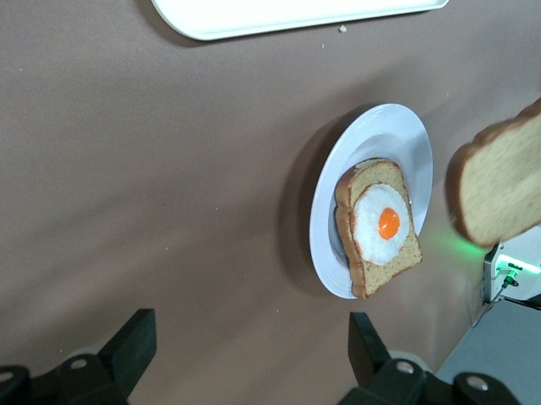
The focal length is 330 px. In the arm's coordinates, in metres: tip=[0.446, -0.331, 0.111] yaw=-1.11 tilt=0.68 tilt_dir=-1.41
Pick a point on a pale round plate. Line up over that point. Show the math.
Pale round plate: pixel (390, 131)
Where the gripper would land: (166, 254)
Error right in the image ≈ 0.240 m
Error up in the image ≈ 0.085 m
Image right, in the arm's axes = (cos(yaw), sin(yaw)) = (cos(-1.11), sin(-1.11)) = (0.445, -0.896)
Image up, in the arm's axes = (-sin(yaw), cos(yaw)) = (0.896, 0.445)
Move = error right × image right + error up × image up = 0.240 × (0.445, -0.896) + 0.085 × (0.896, 0.445) = (0.183, -0.177) m
Target = tip + move = (0.446, -0.331) + (0.183, -0.177) = (0.629, -0.508) m
Length of the move = √(0.183² + (-0.177)²) = 0.255 m
Lined up before the move (within 0.02 m)? 0.255 ≥ 0.02, so no
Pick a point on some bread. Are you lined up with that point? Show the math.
Bread: pixel (493, 179)
Where the gripper would land: (166, 254)
Error right in the image ≈ 0.260 m
Error up in the image ≈ 0.044 m
Image right, in the arm's axes = (cos(yaw), sin(yaw)) = (cos(-1.11), sin(-1.11)) = (0.445, -0.896)
Image up, in the arm's axes = (-sin(yaw), cos(yaw)) = (0.896, 0.445)
Move = error right × image right + error up × image up = 0.260 × (0.445, -0.896) + 0.044 × (0.896, 0.445) = (0.155, -0.213) m
Target = tip + move = (0.446, -0.331) + (0.155, -0.213) = (0.601, -0.544) m
Length of the move = √(0.155² + (-0.213)²) = 0.263 m
Lined up (within 0.02 m)? 0.263 ≥ 0.02, so no
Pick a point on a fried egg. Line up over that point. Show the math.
Fried egg: pixel (380, 229)
Where the gripper would land: (166, 254)
Error right in the image ≈ 0.216 m
Error up in the image ≈ -0.018 m (as if seen from straight overhead; perspective puts the point's pixel above the landing spot)
Image right, in the arm's axes = (cos(yaw), sin(yaw)) = (cos(-1.11), sin(-1.11)) = (0.445, -0.896)
Image up, in the arm's axes = (-sin(yaw), cos(yaw)) = (0.896, 0.445)
Move = error right × image right + error up × image up = 0.216 × (0.445, -0.896) + (-0.018) × (0.896, 0.445) = (0.080, -0.202) m
Target = tip + move = (0.446, -0.331) + (0.080, -0.202) = (0.526, -0.533) m
Length of the move = √(0.080² + (-0.202)²) = 0.217 m
Lined up before the move (within 0.02 m)? 0.217 ≥ 0.02, so no
